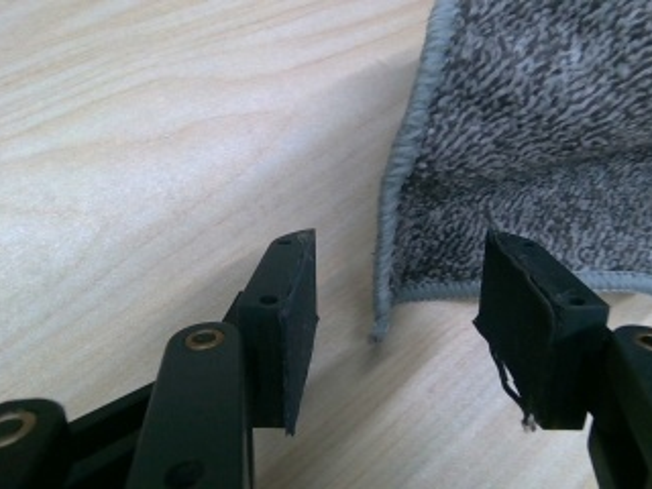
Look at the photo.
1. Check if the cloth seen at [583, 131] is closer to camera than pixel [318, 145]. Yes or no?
yes
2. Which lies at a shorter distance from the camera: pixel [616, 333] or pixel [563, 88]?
pixel [616, 333]
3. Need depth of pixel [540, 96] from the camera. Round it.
9 cm
